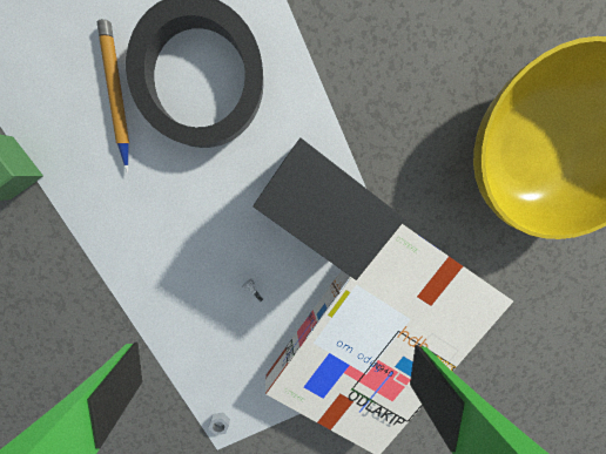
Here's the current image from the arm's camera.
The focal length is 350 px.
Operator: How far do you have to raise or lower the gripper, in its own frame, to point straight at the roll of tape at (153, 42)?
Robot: Estimate: 16.3 centimetres up.
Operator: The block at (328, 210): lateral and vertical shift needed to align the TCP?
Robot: Adjust 3.4 centimetres to the right and 4.5 centimetres up.
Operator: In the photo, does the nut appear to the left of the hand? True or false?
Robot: True.
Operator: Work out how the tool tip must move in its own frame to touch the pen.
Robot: The fingertips need to go 13.0 centimetres to the left, 13.4 centimetres up and 19.2 centimetres forward.
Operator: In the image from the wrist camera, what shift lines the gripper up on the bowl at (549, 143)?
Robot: That's 23.4 centimetres to the right and 9.2 centimetres up.
